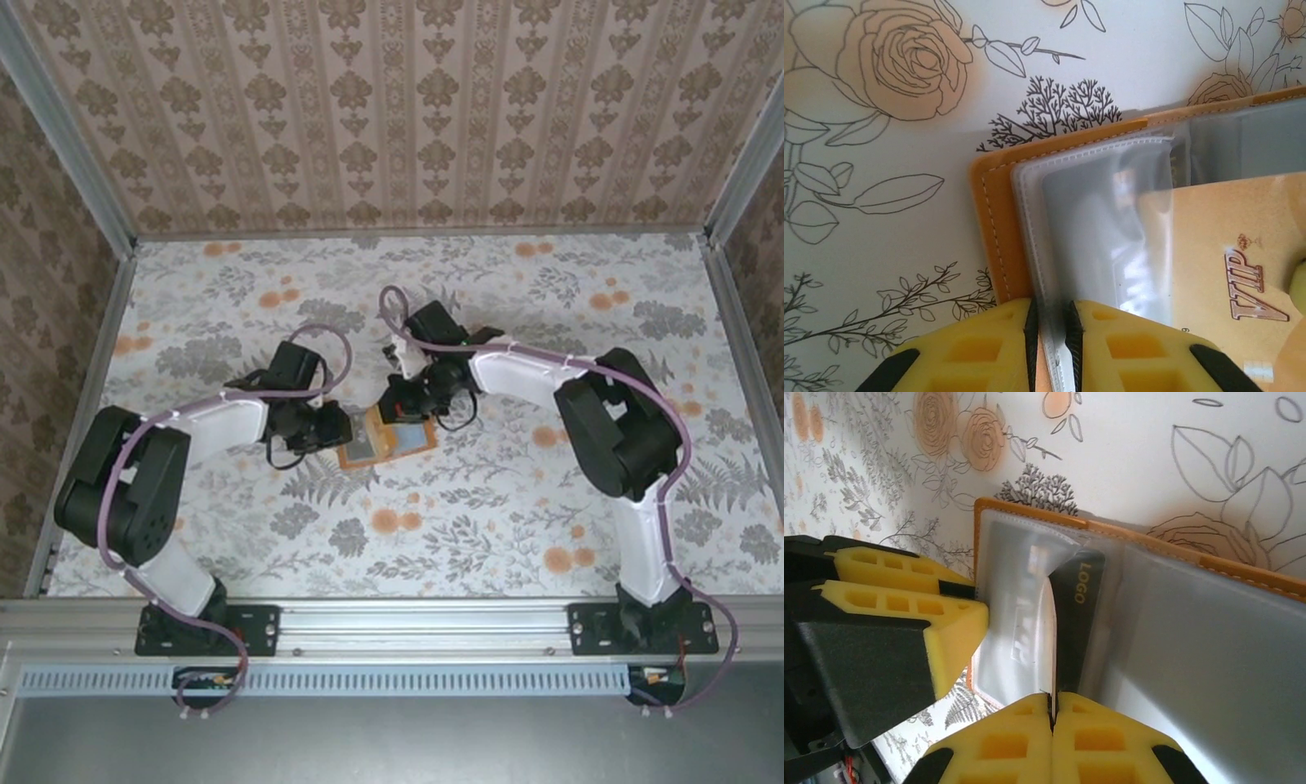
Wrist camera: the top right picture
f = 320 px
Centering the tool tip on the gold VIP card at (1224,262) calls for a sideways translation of 5.6 cm to the right.
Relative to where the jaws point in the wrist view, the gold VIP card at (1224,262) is 0.8 cm up.
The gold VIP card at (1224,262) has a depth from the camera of 10.2 cm.
